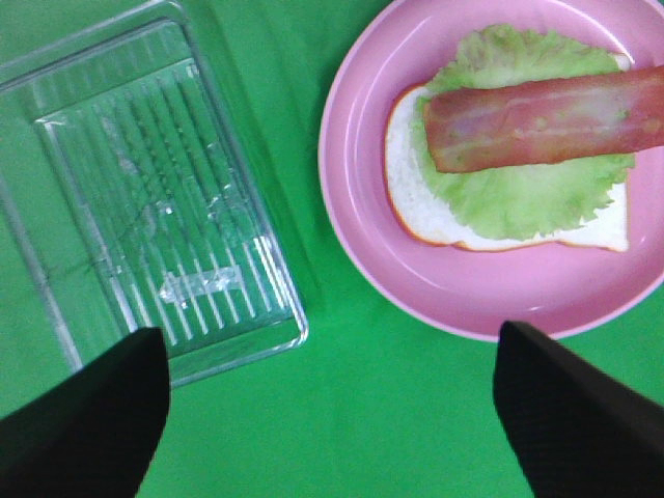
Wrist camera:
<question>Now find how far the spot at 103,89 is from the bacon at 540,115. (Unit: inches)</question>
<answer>about 10.1 in</answer>
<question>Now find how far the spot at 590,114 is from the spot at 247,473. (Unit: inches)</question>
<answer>about 11.8 in</answer>
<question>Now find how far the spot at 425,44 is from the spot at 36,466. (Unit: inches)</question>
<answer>about 10.9 in</answer>
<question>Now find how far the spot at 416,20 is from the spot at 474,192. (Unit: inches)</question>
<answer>about 4.0 in</answer>
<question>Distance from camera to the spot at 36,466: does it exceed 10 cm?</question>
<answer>no</answer>
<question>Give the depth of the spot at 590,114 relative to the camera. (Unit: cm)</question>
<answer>about 27.3 cm</answer>
